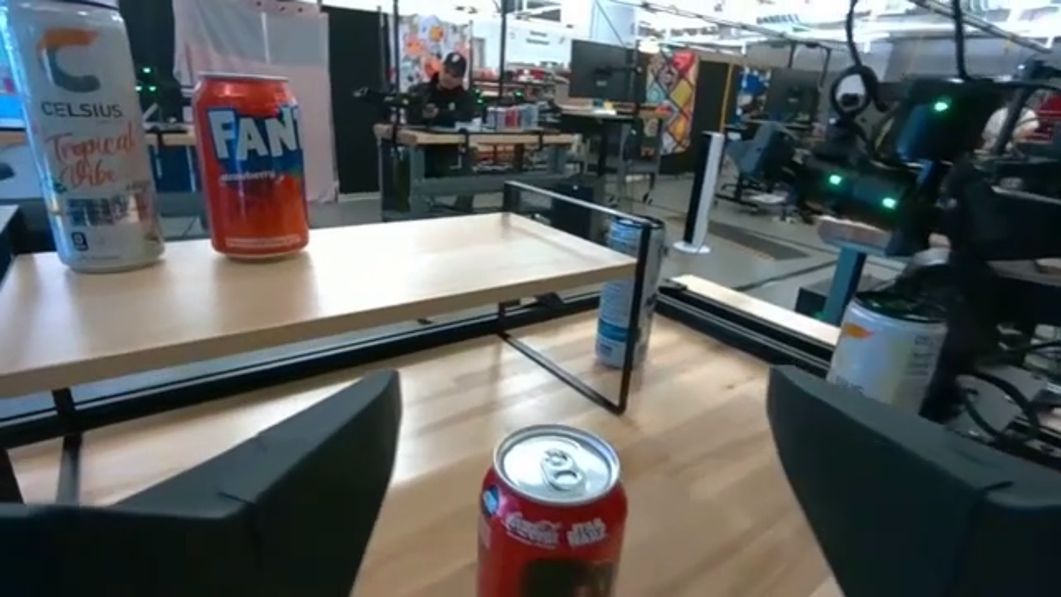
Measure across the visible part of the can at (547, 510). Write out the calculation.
Real span ≈ 6.1 cm
Opposite edges: (480, 509), (627, 513)
Apparent span = √((627 - 480)² + (513 - 509)²) = 147 px
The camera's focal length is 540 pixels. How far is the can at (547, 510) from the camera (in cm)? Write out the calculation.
Depth = focal length · real span / apparent span = 540 · 6.1 / 147 = 22.4 cm
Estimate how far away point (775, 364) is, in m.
0.618
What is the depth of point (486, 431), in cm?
46.0
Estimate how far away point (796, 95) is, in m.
5.101
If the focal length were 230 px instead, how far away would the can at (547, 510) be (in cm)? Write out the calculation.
Depth = focal length · real span / apparent span = 230 · 6.1 / 147 = 9.5 cm
